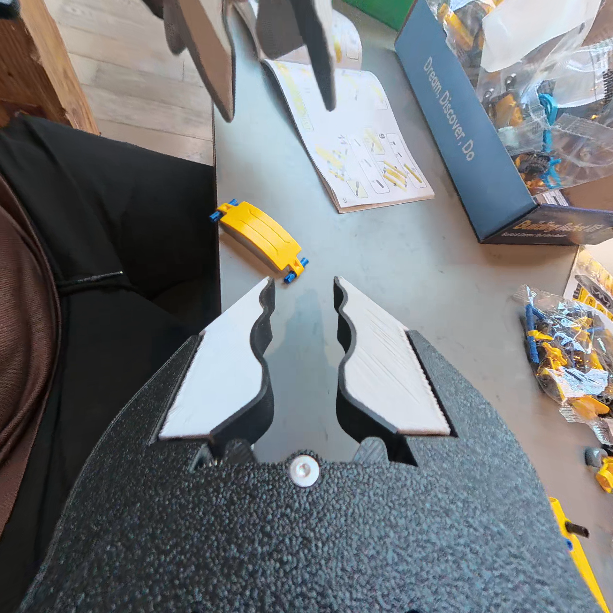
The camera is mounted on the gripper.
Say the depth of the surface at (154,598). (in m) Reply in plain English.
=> In camera coordinates, the surface at (154,598) has a depth of 0.037 m.
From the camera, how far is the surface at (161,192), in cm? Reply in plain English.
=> The range from the camera to the surface at (161,192) is 29.4 cm.
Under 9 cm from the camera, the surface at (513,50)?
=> nope
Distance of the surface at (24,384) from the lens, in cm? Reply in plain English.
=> Looking through the camera, the surface at (24,384) is about 16.6 cm away.
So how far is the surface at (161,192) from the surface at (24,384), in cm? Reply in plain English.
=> The straight-line distance between the surface at (161,192) and the surface at (24,384) is 22.2 cm.
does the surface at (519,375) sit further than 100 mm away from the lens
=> yep
